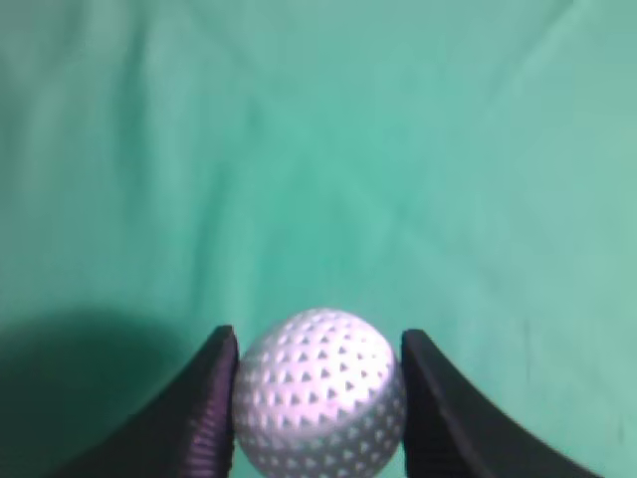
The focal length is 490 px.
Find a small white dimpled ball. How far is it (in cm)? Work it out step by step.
Location: (318, 390)
Edge pixels: (235, 393), (403, 393)
Size in pixels = 403 - 235 = 168 px
Actual size: about 3.4 cm
Distance from the camera = focal length * actual size / size in pixels = 490 * 3.4 / 168 = 9.9 cm
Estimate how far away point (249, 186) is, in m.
0.243
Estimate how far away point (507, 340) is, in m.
0.230
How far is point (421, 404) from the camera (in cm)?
9.2
